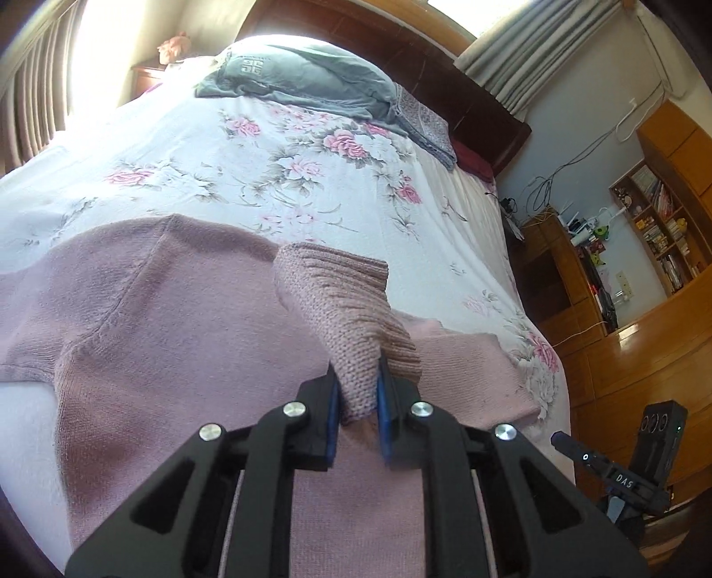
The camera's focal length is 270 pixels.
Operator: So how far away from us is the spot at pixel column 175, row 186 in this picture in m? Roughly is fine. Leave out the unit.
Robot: 0.36
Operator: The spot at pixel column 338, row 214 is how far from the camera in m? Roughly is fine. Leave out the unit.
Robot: 0.58
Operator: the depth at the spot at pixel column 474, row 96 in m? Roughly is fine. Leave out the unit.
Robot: 1.16
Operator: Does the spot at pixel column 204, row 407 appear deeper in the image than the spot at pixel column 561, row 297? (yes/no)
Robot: no
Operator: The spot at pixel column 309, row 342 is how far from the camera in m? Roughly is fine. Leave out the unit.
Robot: 0.23
